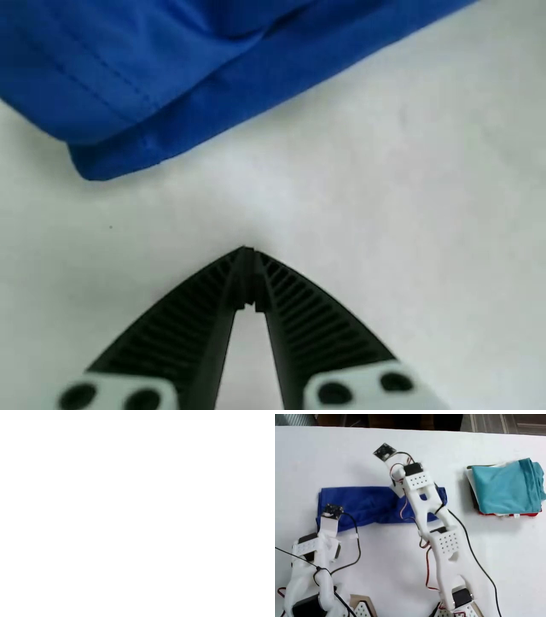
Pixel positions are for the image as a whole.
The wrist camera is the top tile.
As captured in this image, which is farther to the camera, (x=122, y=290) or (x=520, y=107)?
(x=122, y=290)

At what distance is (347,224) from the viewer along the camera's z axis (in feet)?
0.385

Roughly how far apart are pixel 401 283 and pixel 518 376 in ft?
0.170

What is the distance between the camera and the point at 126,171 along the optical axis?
0.379ft

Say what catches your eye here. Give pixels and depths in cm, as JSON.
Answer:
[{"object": "blue shirt", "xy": [112, 157], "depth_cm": 11.4}]

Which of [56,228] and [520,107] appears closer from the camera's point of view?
[520,107]

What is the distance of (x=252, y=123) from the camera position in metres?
0.111

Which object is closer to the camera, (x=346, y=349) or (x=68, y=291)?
(x=346, y=349)

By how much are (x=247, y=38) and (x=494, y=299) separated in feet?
0.348

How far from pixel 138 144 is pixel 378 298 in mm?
88

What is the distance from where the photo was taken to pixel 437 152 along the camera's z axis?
0.358 feet

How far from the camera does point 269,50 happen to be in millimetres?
105

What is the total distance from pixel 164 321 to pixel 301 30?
8.3 centimetres

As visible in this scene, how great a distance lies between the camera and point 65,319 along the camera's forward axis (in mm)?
136

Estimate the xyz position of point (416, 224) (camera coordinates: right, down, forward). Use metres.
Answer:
(0.043, 0.006, 0.115)

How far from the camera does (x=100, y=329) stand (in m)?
0.136

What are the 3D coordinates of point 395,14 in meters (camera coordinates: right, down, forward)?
(0.032, -0.049, 0.100)

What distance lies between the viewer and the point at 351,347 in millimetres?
87
